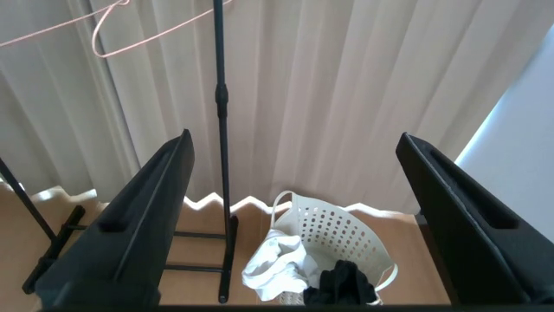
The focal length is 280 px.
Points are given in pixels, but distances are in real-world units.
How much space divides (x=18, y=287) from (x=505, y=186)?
189.6cm

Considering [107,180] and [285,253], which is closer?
[285,253]

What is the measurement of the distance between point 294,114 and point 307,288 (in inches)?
24.74

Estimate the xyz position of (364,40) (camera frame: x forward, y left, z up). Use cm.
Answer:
(90.9, -28.8, 38.0)

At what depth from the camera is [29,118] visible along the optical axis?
1110 mm

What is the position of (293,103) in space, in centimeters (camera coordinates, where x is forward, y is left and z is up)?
(108.1, -6.6, 20.6)

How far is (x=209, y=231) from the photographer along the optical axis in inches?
54.07

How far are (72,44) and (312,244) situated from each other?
122.7 cm

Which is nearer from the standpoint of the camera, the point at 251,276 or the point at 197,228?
the point at 251,276

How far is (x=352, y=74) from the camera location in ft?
3.26

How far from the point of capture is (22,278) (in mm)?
1133

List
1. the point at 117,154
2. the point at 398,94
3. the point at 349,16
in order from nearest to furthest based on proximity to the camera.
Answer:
the point at 349,16 → the point at 398,94 → the point at 117,154

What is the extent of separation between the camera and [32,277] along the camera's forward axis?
1102 mm

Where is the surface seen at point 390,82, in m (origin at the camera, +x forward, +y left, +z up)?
(1.015, -0.416, 0.270)

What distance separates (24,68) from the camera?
3.229 feet

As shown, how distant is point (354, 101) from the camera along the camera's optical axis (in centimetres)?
107.3

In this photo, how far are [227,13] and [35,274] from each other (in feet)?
4.11

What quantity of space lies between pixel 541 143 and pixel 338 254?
83.0 centimetres

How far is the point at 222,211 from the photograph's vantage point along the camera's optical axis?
147.0cm

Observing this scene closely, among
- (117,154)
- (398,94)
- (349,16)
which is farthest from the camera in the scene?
(117,154)

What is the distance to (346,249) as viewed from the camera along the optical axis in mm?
1212

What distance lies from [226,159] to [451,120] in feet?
2.96

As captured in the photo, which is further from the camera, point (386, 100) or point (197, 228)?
point (197, 228)
